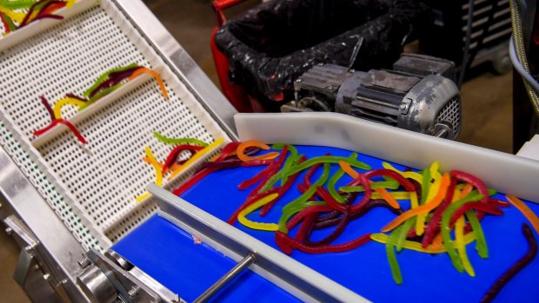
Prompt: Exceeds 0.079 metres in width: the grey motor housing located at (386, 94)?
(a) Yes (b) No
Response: a

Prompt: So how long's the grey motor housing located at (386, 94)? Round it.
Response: 0.3 metres

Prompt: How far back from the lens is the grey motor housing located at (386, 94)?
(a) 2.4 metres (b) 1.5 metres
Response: b

